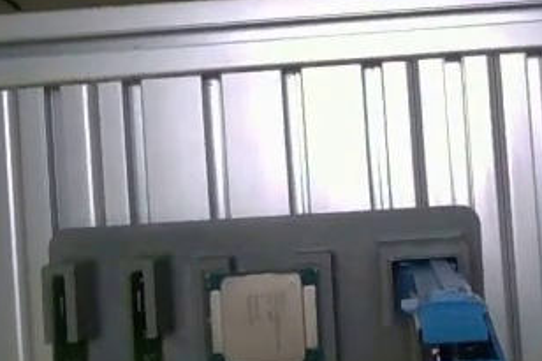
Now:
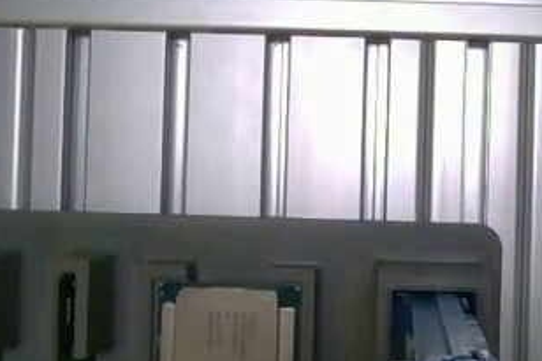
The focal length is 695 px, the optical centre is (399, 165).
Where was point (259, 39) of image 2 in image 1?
[276, 73]
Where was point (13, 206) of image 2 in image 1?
[92, 224]
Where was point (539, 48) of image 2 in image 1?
[502, 57]
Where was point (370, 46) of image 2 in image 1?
[366, 70]
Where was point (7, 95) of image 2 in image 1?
[77, 137]
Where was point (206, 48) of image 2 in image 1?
[234, 85]
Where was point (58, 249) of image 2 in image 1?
[127, 254]
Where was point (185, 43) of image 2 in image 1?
[217, 82]
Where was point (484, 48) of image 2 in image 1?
[458, 62]
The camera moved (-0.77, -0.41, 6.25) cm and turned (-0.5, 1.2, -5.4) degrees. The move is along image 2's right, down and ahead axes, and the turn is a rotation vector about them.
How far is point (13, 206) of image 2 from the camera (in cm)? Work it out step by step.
Same point in image 1: (92, 224)
Lens distortion: small
Without the rotation = (92, 224) rotated by (0.5, -1.2, 5.4) degrees = (71, 188)
Parallax in x = 71 - 13 = 58 px
Pixels from centre = 71 - 399 = -328 px
Depth = (focal length * move right - pixels from centre * move ahead) / parallax = (695 * (-0.77) - (-328) * 6.25) / 58 = (-535.15 - (-2050)) / 58 = 1514.85 / 58 = 26.1 cm
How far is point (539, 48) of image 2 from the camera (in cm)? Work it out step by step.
Same point in image 1: (502, 57)
Lens distortion: small
Without the rotation = (502, 57) rotated by (0.5, -1.2, 5.4) degrees = (497, 61)
Parallax in x = 497 - 539 = -42 px
Pixels from centre = 497 - 399 = 98 px
Depth = (focal length * move right - pixels from centre * move ahead) / parallax = (695 * (-0.77) - 98 * 6.25) / (-42) = (-535.15 - 612.5) / (-42) = -1147.65 / (-42) = 27.3 cm
